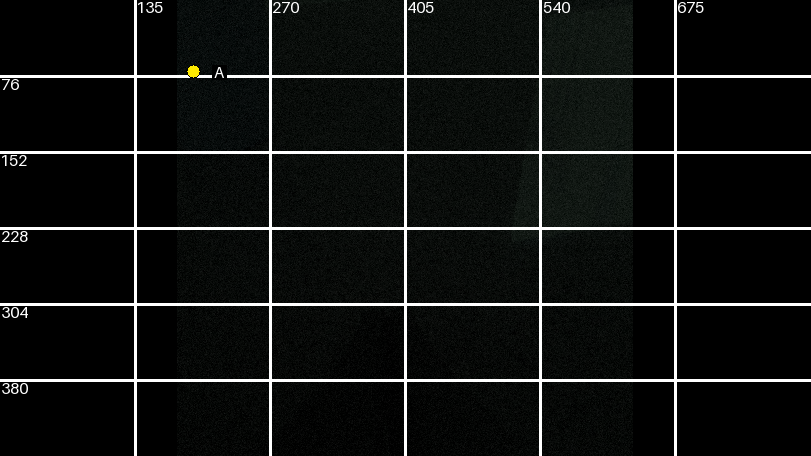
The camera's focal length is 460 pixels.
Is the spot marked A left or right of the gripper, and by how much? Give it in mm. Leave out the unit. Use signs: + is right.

-94

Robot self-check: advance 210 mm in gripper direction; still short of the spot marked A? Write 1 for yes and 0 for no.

0

